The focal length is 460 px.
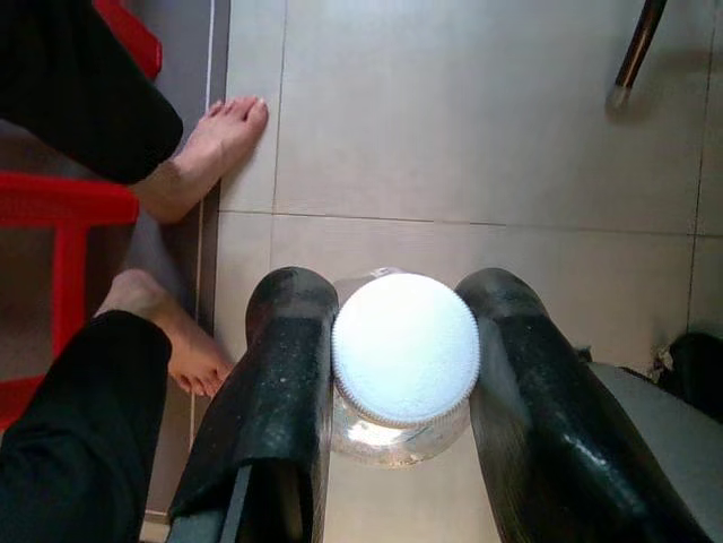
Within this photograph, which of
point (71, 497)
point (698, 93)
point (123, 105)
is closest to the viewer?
point (71, 497)

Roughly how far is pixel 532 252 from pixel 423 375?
597 mm

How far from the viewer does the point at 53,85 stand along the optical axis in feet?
1.151

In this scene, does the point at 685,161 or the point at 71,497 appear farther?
the point at 685,161

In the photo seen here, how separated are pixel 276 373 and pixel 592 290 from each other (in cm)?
64.4

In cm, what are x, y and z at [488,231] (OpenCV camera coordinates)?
(16.9, -5.6, 63.8)

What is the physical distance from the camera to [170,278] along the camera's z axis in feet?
2.291

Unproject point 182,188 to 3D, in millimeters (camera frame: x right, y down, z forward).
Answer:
(-252, -114, 628)

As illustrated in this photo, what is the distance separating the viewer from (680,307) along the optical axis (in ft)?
2.007

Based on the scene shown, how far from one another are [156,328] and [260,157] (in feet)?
0.980

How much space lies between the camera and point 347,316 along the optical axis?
82 millimetres

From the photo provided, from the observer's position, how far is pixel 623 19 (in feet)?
2.004

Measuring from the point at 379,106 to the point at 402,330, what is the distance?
24.64 inches

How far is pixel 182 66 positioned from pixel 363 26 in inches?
11.10

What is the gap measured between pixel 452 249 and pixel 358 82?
0.275 meters

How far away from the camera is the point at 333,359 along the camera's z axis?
0.258 feet

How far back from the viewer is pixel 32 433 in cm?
35.0

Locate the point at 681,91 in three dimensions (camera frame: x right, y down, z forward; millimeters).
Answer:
(417, -239, 606)

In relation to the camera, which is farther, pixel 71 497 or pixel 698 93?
pixel 698 93

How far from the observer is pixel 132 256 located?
71.0 centimetres

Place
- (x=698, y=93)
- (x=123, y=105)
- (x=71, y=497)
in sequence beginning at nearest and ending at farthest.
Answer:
(x=71, y=497)
(x=123, y=105)
(x=698, y=93)

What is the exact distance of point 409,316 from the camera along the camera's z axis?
0.269ft
